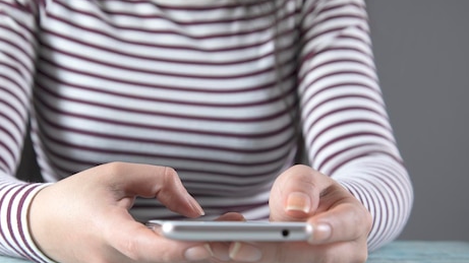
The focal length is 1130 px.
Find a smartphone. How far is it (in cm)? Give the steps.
Location: (232, 229)
Edges: (147, 223), (311, 232)
Size in pixels = √((311 − 147)² + (232 − 223)²) = 164 px
Real size ≈ 14.0 cm
Distance from the camera = focal length × real size ÷ size in pixels = 1130 × 14.0 ÷ 164 = 96.5 cm
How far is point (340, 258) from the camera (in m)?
1.071
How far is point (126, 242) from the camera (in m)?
1.043
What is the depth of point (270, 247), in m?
1.026
